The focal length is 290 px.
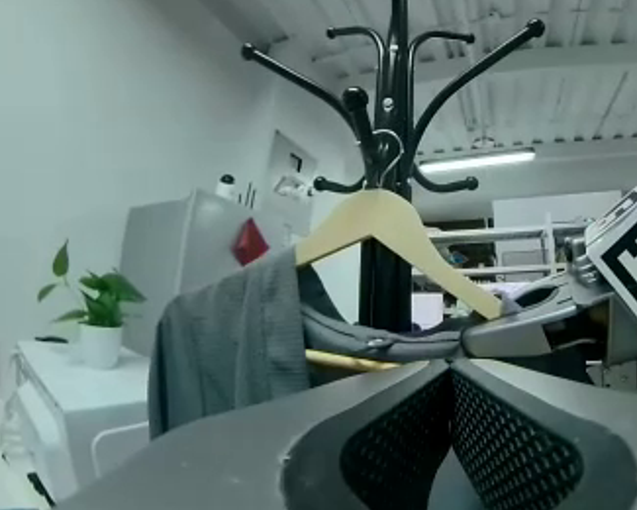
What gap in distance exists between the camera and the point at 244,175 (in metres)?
1.76

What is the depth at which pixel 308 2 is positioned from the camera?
1.52 meters

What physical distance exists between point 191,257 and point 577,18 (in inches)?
94.12

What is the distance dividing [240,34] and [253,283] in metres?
2.06

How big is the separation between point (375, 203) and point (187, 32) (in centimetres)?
178.7

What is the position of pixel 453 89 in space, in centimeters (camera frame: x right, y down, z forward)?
(14.3, -19.1, 27.8)

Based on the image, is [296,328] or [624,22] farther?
[624,22]

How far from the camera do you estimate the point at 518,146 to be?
262.1 cm

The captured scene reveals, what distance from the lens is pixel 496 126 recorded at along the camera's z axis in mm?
2382

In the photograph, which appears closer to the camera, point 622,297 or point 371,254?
point 622,297

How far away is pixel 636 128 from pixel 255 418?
3781mm

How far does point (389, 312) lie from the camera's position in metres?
0.29

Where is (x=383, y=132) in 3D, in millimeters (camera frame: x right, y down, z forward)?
(65, -135, 306)

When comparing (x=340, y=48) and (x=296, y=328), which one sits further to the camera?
(x=340, y=48)

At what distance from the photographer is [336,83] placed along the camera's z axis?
7.300ft

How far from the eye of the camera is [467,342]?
0.21m

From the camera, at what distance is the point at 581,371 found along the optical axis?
0.16 meters

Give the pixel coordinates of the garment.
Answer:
[228,356]
